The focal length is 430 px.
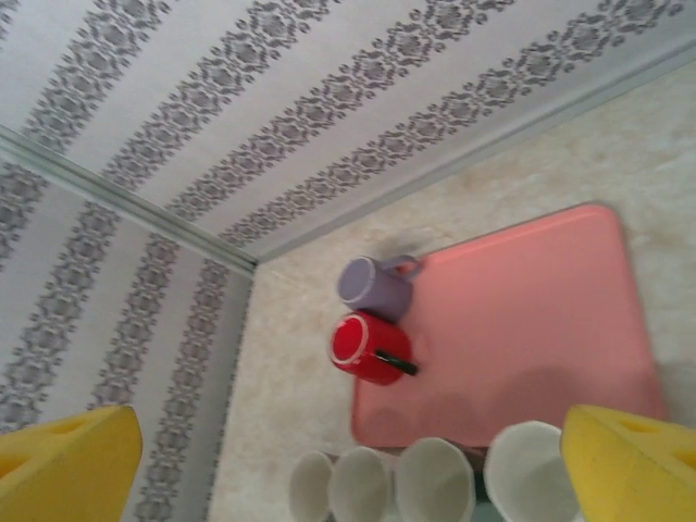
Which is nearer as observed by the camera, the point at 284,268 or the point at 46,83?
the point at 46,83

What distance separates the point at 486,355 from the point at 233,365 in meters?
0.64

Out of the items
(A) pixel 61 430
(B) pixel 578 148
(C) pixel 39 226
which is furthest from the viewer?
(C) pixel 39 226

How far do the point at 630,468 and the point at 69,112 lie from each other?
857 millimetres

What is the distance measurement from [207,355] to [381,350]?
1.720ft

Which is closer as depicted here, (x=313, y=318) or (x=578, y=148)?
(x=578, y=148)

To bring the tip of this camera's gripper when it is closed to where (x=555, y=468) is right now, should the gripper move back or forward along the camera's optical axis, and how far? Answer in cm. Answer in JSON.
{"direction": "forward", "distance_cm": 26.5}

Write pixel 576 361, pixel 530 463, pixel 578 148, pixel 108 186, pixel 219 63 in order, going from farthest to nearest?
1. pixel 108 186
2. pixel 219 63
3. pixel 578 148
4. pixel 576 361
5. pixel 530 463

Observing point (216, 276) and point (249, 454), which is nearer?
point (249, 454)

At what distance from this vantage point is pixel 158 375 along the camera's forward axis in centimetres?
83.9

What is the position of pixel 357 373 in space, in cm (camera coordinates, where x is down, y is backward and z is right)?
(14.4, -57.3, 1.2)

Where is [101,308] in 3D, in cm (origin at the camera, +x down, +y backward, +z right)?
(8.0, -79.7, -46.3)

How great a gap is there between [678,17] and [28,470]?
70.4 centimetres

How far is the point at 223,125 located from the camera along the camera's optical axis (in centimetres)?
70.7

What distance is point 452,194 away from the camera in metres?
0.68

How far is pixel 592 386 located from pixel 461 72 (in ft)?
1.42

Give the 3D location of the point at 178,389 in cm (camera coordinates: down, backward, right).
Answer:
(25.2, -86.3, -34.3)

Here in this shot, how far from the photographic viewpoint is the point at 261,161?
77.5 centimetres

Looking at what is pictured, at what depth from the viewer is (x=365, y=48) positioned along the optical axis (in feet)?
1.88

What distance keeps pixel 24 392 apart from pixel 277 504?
0.44m

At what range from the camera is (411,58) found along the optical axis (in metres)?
0.58

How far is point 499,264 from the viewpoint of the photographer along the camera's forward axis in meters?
0.56

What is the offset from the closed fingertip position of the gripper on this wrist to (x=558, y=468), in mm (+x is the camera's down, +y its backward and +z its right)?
(136, -265, 177)

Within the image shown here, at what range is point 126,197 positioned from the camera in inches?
34.36

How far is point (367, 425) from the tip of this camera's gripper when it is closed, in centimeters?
54.7

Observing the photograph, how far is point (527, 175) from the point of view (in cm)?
59.7

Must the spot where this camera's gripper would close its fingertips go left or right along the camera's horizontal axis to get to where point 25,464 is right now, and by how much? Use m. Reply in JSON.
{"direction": "left", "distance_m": 0.051}
